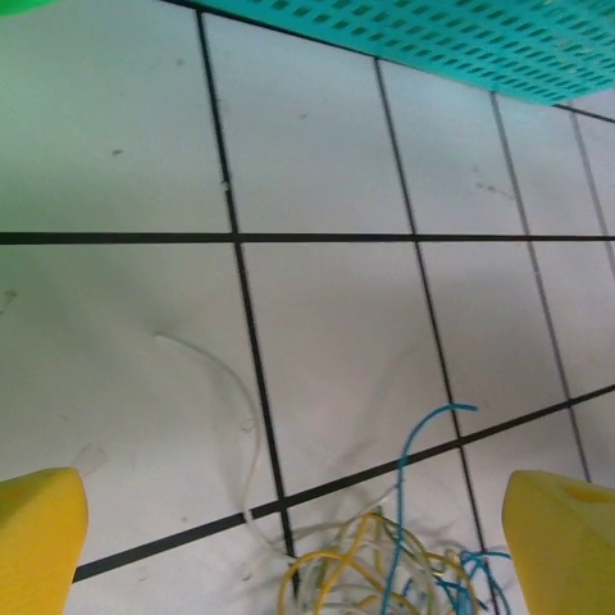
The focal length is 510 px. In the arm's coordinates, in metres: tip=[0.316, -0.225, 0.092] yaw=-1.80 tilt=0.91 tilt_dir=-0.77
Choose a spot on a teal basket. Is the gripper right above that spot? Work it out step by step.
Teal basket: pixel (546, 51)
Spot straight below the gripper: (148, 479)
Offset right in the picture ≈ 0.167 m
Offset up in the picture ≈ 0.204 m
Picture right, in the arm's axes = (cos(yaw), sin(yaw)) = (cos(-1.80), sin(-1.80)) = (-0.227, -0.974)
Picture up, in the arm's axes = (-sin(yaw), cos(yaw)) = (0.974, -0.227)
Move = offset right × picture right + offset up × picture up = 0.167 × (-0.227, -0.974) + 0.204 × (0.974, -0.227) = (0.161, -0.209) m
Goal = tip + move = (0.316, -0.225) + (0.161, -0.209) = (0.477, -0.434) m
Distance to move = √(0.161² + (-0.209)²) = 0.264 m
Lined up (within 0.02 m)? 0.264 ≥ 0.02, so no
